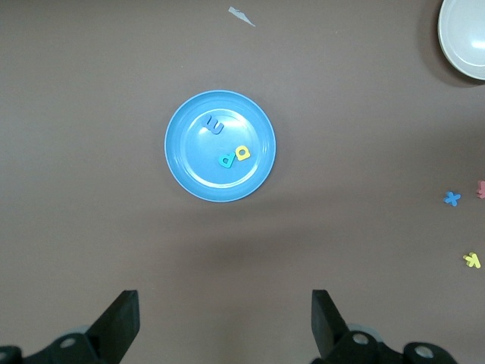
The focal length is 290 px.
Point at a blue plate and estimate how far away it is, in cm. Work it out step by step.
Position in the image: (220, 136)
Endpoints: (220, 90), (220, 202)
Span in pixels = 202 - 90 = 112 px
Physical span ≈ 19.8 cm
Depth = focal length × physical span / span in pixels = 290 × 19.8 / 112 = 51.3 cm
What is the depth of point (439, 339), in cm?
60.4
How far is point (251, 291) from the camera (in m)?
0.586
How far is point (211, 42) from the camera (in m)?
0.519
